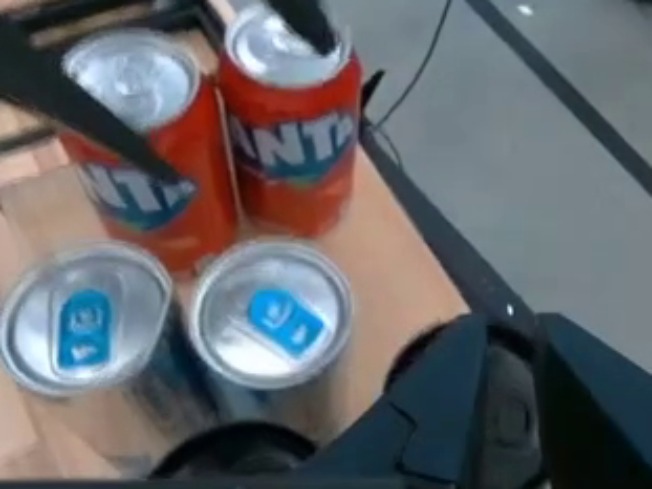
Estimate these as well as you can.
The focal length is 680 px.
### Which of these is closer to the viewer: the spot at pixel (151,11) or the spot at pixel (564,36)?
The spot at pixel (151,11)

### Tell me how far it is between the spot at pixel (564,36) and the spot at pixel (311,286).
1.94 m

### Depth of the spot at pixel (544,97) from the viewer?
1.79 m

